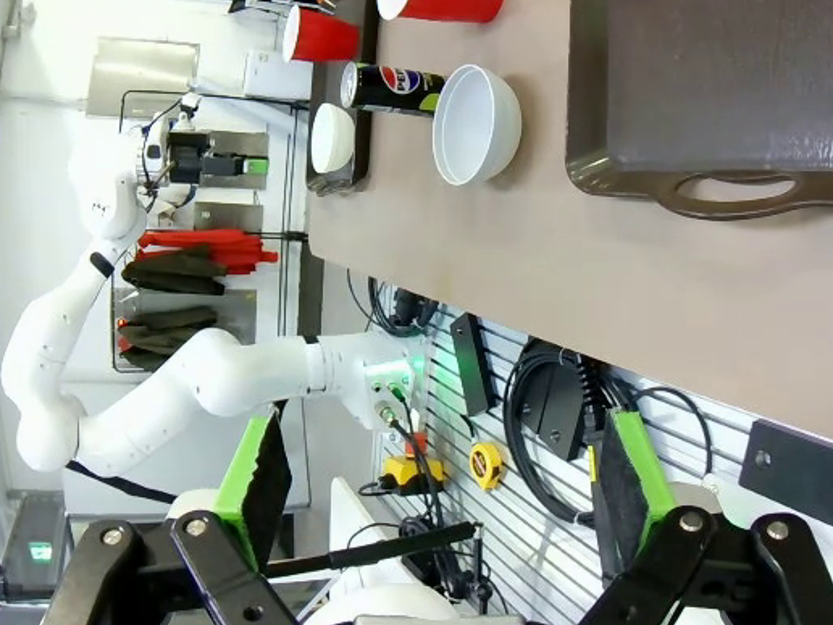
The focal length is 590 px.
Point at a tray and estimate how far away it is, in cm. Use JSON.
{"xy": [759, 26], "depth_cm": 29.5}
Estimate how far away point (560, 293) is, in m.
0.48
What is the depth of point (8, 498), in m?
3.36
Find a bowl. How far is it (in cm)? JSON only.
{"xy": [465, 99], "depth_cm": 56.7}
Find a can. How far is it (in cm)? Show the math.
Pixel: (375, 88)
Endpoints: (389, 113), (394, 68)
Size in pixels = sqrt((394 - 389)^2 + (113 - 68)^2) = 45 px
True size: about 5.0 cm
Distance = focal length * true size / size in pixels = 590 * 5.0 / 45 = 65.6 cm
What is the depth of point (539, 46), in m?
0.50
